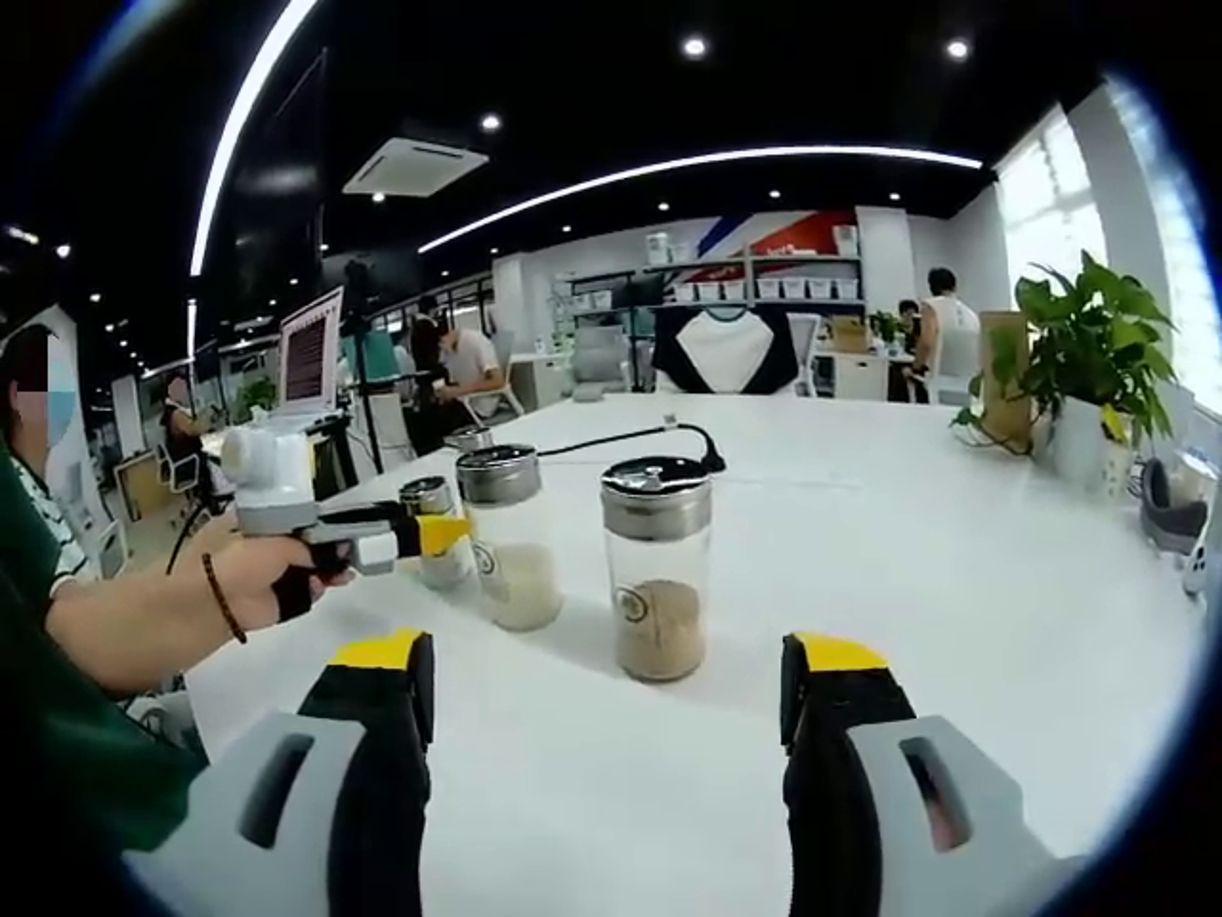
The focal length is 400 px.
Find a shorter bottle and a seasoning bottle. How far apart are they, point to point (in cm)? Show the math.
Shorter bottle: pixel (426, 495), depth: about 29.1 cm
Seasoning bottle: pixel (655, 497), depth: about 17.2 cm
Offset across the image: about 16.1 cm
Depth offset = 29.1 - 17.2 = 11.9 cm
Distance = sqrt(offset across the image^2 + depth offset^2) = sqrt(16.1^2 + 11.9^2) = 20.0 cm
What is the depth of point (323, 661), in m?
0.213
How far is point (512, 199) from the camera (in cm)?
377.3
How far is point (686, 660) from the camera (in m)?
0.202
